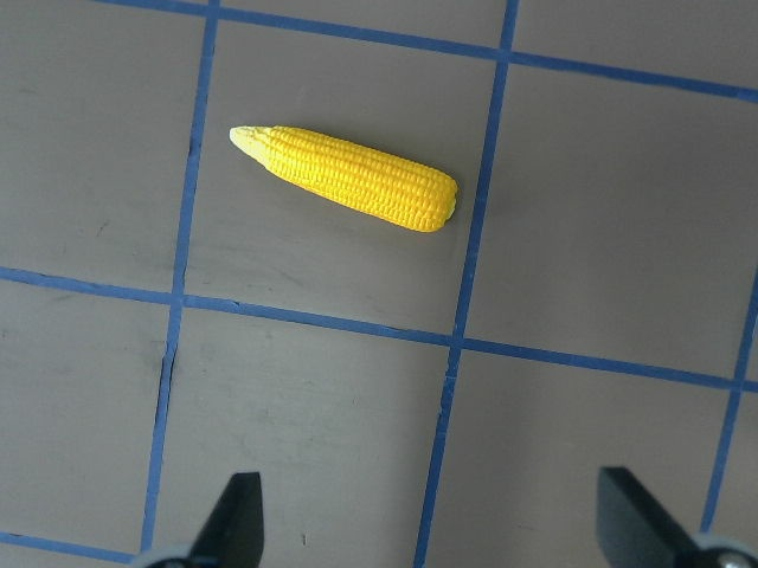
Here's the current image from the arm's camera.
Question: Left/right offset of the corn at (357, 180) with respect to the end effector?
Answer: Left 3.1cm

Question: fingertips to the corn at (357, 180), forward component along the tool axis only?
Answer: 26.2cm

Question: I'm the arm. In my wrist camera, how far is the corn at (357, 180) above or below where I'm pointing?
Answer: Up 11.0cm

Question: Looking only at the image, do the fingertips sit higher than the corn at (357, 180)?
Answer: No

